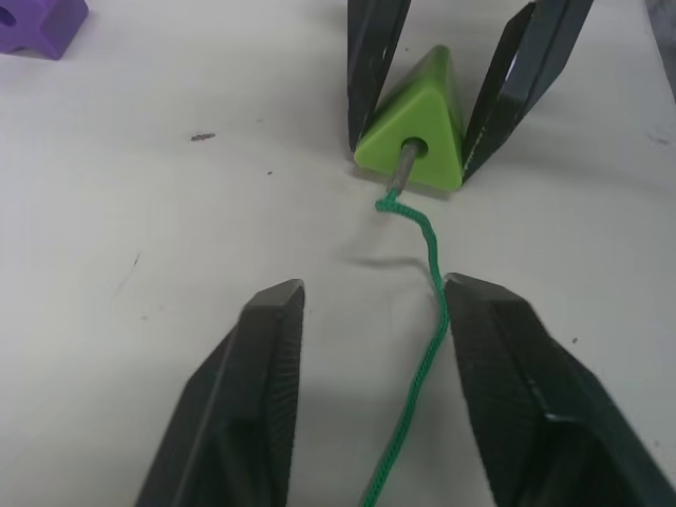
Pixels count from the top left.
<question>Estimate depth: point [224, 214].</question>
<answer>approximately 11.8 centimeters</answer>
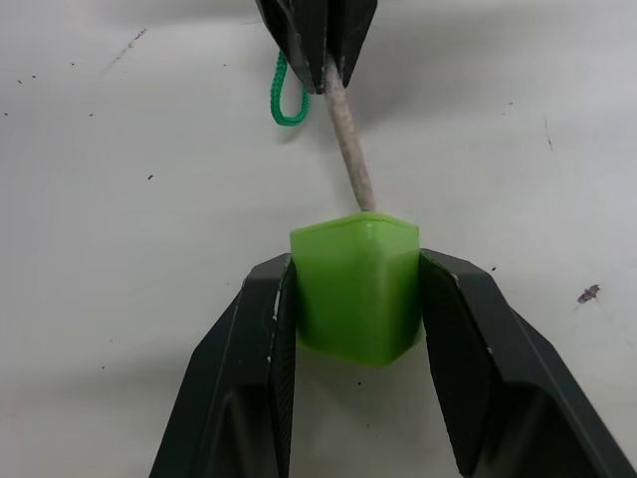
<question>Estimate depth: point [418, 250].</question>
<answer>approximately 9.2 centimeters</answer>
